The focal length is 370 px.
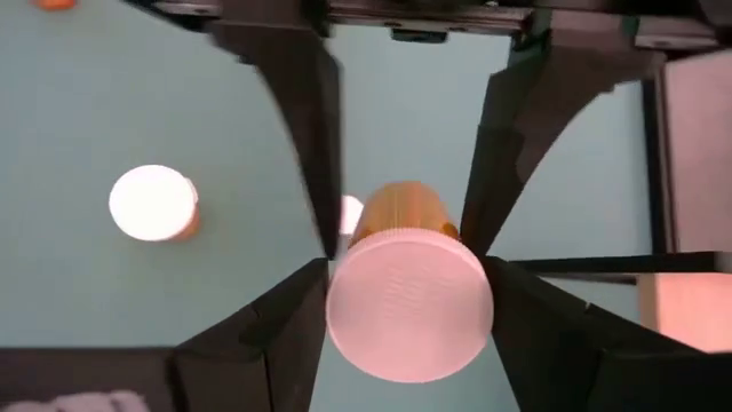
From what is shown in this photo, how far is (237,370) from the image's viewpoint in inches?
1.94

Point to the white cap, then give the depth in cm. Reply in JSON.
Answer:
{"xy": [412, 302], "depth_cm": 9.5}

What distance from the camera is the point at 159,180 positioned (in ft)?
0.71

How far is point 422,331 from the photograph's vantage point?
98mm

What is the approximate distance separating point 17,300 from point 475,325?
295mm

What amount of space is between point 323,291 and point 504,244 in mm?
309

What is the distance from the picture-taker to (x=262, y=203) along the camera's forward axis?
0.30 m

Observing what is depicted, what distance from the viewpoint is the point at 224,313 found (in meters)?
0.28

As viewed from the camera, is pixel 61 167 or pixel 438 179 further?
pixel 438 179

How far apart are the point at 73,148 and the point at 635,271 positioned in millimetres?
379

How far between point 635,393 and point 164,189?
0.23 m

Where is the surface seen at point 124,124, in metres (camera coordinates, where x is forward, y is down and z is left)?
(0.273, -0.062, 0.182)

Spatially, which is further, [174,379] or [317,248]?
[317,248]

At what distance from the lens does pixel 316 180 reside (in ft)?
0.38

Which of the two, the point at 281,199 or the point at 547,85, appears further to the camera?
the point at 281,199

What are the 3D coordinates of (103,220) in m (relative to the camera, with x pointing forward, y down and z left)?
(0.260, 0.009, 0.188)

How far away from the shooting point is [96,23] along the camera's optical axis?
27.5cm

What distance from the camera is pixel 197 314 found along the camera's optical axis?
0.27 metres
